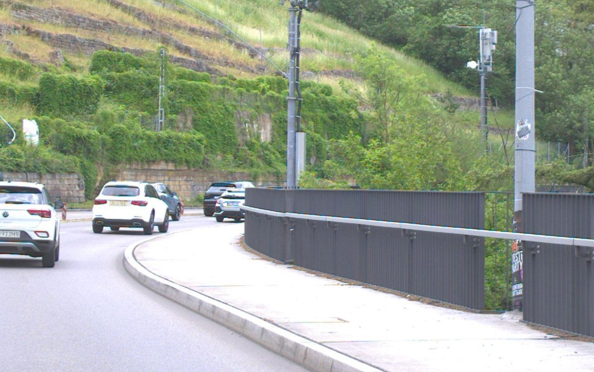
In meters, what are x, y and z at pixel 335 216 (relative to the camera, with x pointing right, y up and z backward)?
(0.57, -0.45, -25.45)

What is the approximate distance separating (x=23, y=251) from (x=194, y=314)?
1116cm

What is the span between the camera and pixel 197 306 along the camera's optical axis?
21284 millimetres

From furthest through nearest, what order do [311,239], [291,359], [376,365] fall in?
[311,239]
[291,359]
[376,365]

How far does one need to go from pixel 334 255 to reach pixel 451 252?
6.55 metres

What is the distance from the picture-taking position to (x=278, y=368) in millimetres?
14358

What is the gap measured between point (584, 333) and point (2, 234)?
638 inches

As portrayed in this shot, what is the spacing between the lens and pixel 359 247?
24.4 metres

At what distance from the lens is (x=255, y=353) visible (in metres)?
15.5

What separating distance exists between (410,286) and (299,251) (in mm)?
8229

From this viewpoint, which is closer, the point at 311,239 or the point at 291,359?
the point at 291,359

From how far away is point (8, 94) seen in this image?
248 feet

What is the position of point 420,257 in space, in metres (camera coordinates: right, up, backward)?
(1.54, -0.89, -21.13)

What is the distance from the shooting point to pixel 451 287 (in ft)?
65.2

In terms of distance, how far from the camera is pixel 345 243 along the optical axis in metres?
25.5

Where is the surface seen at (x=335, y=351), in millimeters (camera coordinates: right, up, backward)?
(324, -1370, -14073)

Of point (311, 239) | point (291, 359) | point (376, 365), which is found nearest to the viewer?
point (376, 365)

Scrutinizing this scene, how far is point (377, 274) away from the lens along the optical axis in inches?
917

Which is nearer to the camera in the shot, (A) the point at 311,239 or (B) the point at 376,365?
(B) the point at 376,365

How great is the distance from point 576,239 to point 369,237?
8.61m

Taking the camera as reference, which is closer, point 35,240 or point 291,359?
point 291,359

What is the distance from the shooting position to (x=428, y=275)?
2084 cm

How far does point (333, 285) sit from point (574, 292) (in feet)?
23.4
